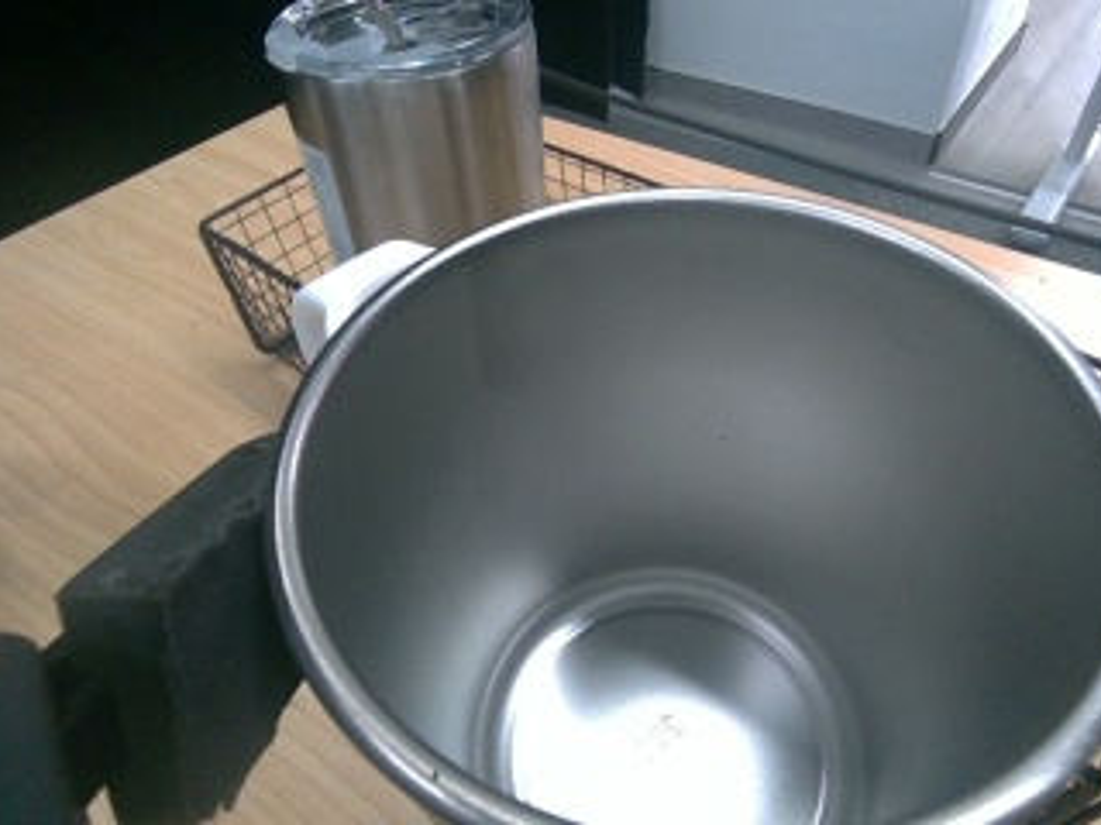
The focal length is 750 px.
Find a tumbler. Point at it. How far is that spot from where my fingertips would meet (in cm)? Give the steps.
Where the fingertips would meet: pixel (670, 455), depth ≈ 11.2 cm
Tumbler: pixel (407, 118), depth ≈ 23.2 cm
Ahead = object depth - fingertip depth = 23.2 - 11.2 = 12.0 cm
Right of the fingertips ≈ -7.2 cm
Down from the fingertips ≈ -9.8 cm
Straight-line distance = sqrt(ahead^2 + right^2 + down^2) = sqrt(12.0^2 + (-7.2)^2 + (-9.8)^2) = 17.1 cm
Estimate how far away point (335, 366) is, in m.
0.076
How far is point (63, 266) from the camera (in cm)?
44.8
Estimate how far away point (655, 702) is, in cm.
10.7
